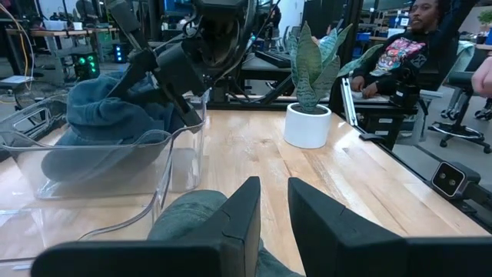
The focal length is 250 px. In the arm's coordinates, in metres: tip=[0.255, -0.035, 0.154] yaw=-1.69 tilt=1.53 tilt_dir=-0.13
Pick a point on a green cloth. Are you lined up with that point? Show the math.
Green cloth: pixel (188, 219)
Spot straight below the gripper: below the image
Gap right in the image ≈ -0.048 m
Gap up in the image ≈ 0.044 m
Image right, in the arm's axes = (cos(yaw), sin(yaw)) = (cos(-1.69), sin(-1.69)) = (-0.119, -0.993)
Image up, in the arm's axes = (-sin(yaw), cos(yaw)) = (0.993, -0.119)
Move = gap right * image right + gap up * image up = -0.048 * (-0.119, -0.993) + 0.044 * (0.993, -0.119) = (0.049, 0.042) m
New position = tip + move = (0.255, -0.035) + (0.049, 0.042) = (0.304, 0.007) m
Length of the move = sqrt(0.049^2 + 0.042^2) = 0.065 m
Lined up (within 0.02 m)? 0.065 >= 0.02, so no
